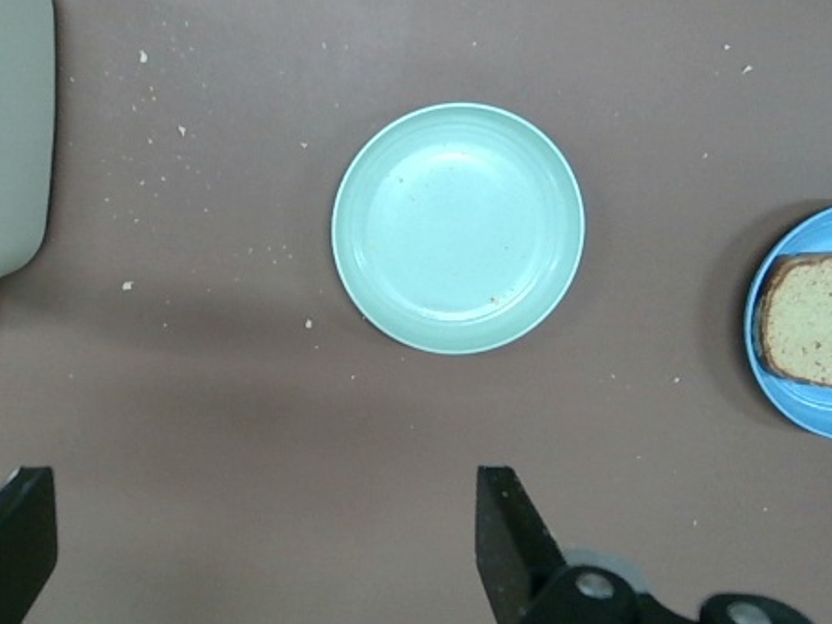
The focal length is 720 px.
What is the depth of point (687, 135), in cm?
57.3
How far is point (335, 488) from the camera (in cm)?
60.0
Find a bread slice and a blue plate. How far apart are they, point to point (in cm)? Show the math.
Bread slice: at (829, 304), depth ≈ 56.6 cm
Blue plate: at (457, 218), depth ≈ 57.2 cm
Offset across the image ≈ 30.6 cm
Depth offset = 57.2 - 56.6 = 0.6 cm
Total distance = sqrt(offset across the image^2 + depth offset^2) = sqrt(30.6^2 + 0.6^2) = 30.6 cm
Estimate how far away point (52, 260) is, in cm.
58.0
